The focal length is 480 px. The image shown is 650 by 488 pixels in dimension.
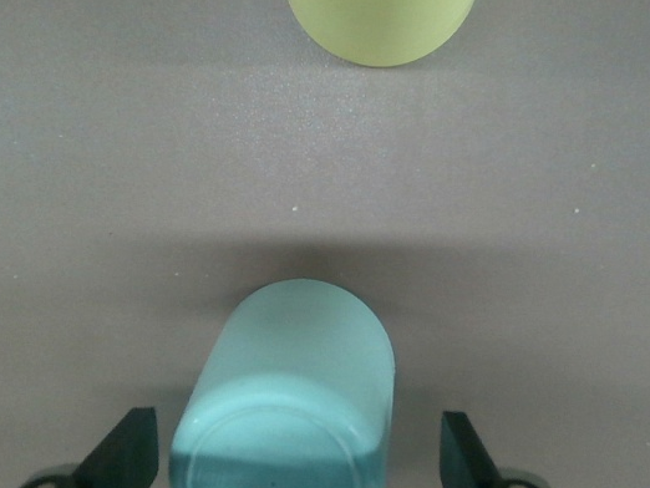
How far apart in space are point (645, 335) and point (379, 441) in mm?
141

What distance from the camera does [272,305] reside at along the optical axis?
17.3 centimetres

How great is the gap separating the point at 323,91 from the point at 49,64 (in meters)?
0.111

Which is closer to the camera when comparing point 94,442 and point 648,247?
point 648,247

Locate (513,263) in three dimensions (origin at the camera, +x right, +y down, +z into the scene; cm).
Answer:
(7.8, 0.8, 19.6)

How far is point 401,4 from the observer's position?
14.4cm

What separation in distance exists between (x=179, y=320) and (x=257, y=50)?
0.378 feet

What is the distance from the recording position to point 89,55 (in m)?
0.195

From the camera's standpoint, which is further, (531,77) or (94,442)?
(94,442)

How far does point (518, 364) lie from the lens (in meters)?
0.200

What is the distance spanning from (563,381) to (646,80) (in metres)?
0.126

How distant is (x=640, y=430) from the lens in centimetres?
20.1

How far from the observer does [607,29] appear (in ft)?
0.606

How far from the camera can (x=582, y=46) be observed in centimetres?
18.6

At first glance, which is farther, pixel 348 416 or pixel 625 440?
pixel 625 440

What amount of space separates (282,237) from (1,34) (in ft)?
0.455

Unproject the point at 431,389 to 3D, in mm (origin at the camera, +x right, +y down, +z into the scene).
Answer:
(45, 62, 203)

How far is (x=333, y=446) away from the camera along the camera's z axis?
116mm

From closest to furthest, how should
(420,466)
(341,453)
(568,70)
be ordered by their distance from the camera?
(341,453) → (568,70) → (420,466)

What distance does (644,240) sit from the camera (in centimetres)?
19.2

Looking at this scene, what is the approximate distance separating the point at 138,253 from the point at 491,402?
0.531 feet

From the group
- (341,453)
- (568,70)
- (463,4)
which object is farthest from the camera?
(568,70)

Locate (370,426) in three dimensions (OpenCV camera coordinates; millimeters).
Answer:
(12, 46, 122)
